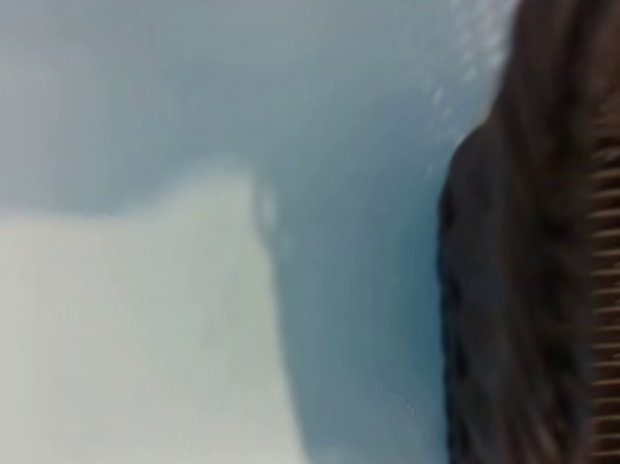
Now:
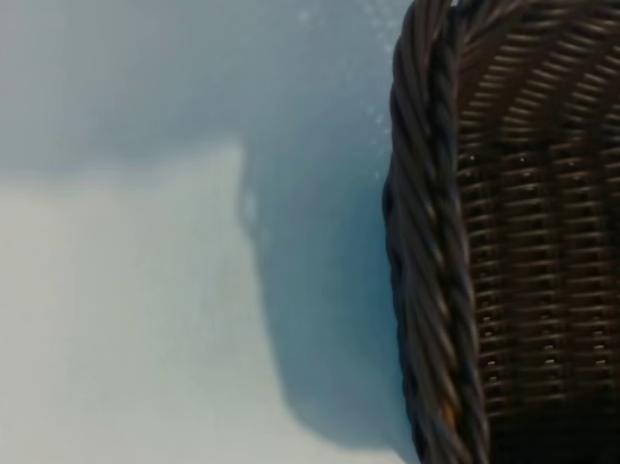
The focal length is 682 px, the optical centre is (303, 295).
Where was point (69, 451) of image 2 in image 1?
out of view
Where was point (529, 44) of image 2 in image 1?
out of view
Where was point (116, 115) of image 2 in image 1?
[99, 55]
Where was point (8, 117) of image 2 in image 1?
out of view
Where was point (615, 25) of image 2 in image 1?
out of view
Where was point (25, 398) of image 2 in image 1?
out of view
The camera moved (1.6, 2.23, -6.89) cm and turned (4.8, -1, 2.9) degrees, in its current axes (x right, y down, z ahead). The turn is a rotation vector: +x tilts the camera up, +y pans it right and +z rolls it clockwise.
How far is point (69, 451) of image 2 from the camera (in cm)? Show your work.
Same point in image 1: out of view, so can't triangulate
Estimated depth ≈ 26.8 cm
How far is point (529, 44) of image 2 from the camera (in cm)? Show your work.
Same point in image 1: out of view, so can't triangulate
Estimated depth ≈ 25.8 cm
